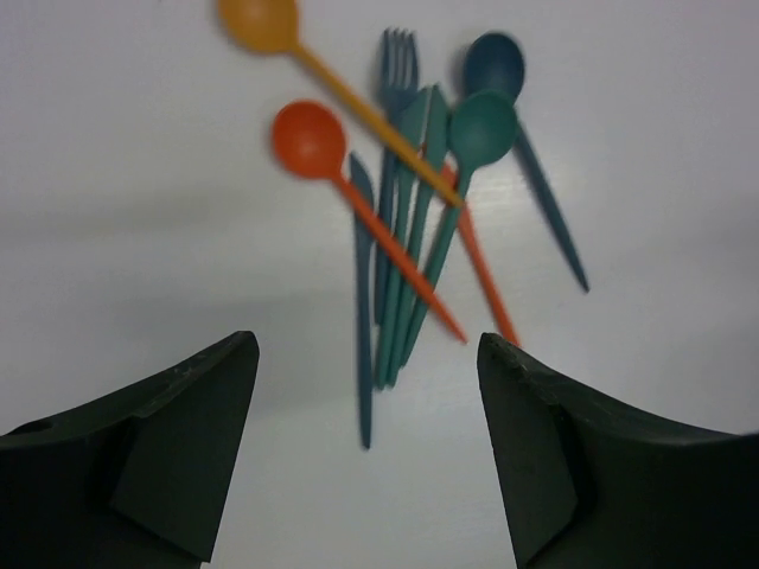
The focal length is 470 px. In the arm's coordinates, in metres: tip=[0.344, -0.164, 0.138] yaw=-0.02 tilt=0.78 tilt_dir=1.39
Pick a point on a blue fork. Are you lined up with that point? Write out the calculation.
Blue fork: at (399, 85)
Going straight down, the gripper lands at: (338, 291)
Offset right in the image ~ 0.035 m
Offset up in the image ~ 0.119 m
Image right, in the arm's axes = (cos(yaw), sin(yaw)) = (cos(-0.02), sin(-0.02)) = (1.000, -0.020)
Image up, in the arm's axes = (-sin(yaw), cos(yaw)) = (0.020, 1.000)
Move = offset right * image right + offset up * image up = 0.035 * (1.000, -0.020) + 0.119 * (0.020, 1.000) = (0.037, 0.118) m
Goal = tip + move = (0.344, -0.164) + (0.037, 0.118) = (0.381, -0.046) m
Distance to move = sqrt(0.037**2 + 0.118**2) = 0.124 m
Lined up (within 0.02 m)? 0.124 >= 0.02, so no
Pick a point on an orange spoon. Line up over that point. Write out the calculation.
Orange spoon: at (306, 133)
Going straight down, the gripper lands at: (338, 291)
Offset right in the image ~ -0.018 m
Offset up in the image ~ 0.092 m
Image right, in the arm's axes = (cos(yaw), sin(yaw)) = (cos(-0.02), sin(-0.02)) = (1.000, -0.020)
Image up, in the arm's axes = (-sin(yaw), cos(yaw)) = (0.020, 1.000)
Move = offset right * image right + offset up * image up = -0.018 * (1.000, -0.020) + 0.092 * (0.020, 1.000) = (-0.016, 0.092) m
Goal = tip + move = (0.344, -0.164) + (-0.016, 0.092) = (0.328, -0.072) m
Distance to move = sqrt((-0.016)**2 + 0.092**2) = 0.093 m
Lined up to begin with (within 0.02 m)? 0.093 >= 0.02, so no
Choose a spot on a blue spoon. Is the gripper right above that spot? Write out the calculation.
Blue spoon: at (493, 64)
Going straight down, the gripper lands at: (338, 291)
Offset right in the image ~ 0.089 m
Offset up in the image ~ 0.132 m
Image right, in the arm's axes = (cos(yaw), sin(yaw)) = (cos(-0.02), sin(-0.02)) = (1.000, -0.020)
Image up, in the arm's axes = (-sin(yaw), cos(yaw)) = (0.020, 1.000)
Move = offset right * image right + offset up * image up = 0.089 * (1.000, -0.020) + 0.132 * (0.020, 1.000) = (0.092, 0.130) m
Goal = tip + move = (0.344, -0.164) + (0.092, 0.130) = (0.436, -0.034) m
Distance to move = sqrt(0.092**2 + 0.130**2) = 0.159 m
Lined up (within 0.02 m)? 0.159 >= 0.02, so no
